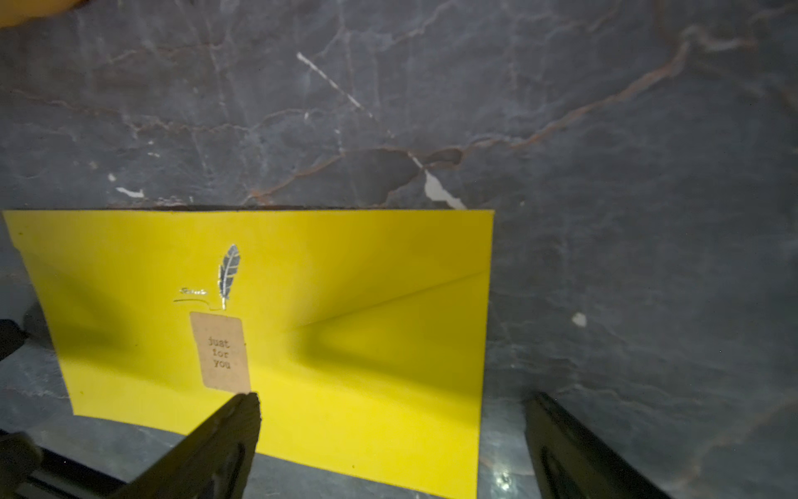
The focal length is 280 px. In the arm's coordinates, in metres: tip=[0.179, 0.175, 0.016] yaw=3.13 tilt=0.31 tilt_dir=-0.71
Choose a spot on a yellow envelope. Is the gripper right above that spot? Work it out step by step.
Yellow envelope: at (358, 292)
Where the gripper would land: (400, 384)
Gap right in the picture ≈ -0.014 m
Gap up in the picture ≈ 0.034 m
Picture right, in the arm's axes = (cos(yaw), sin(yaw)) = (cos(3.13), sin(3.13)) = (-1.000, 0.012)
Picture up, in the arm's axes = (-sin(yaw), cos(yaw)) = (-0.012, -1.000)
Move = gap right × picture right + gap up × picture up = -0.014 × (-1.000, 0.012) + 0.034 × (-0.012, -1.000) = (0.014, -0.034) m
New position = tip + move = (0.179, 0.175) + (0.014, -0.034) = (0.193, 0.141) m
Length of the move = √(0.014² + (-0.034)²) = 0.037 m
Lined up (within 0.02 m)? 0.037 ≥ 0.02, so no
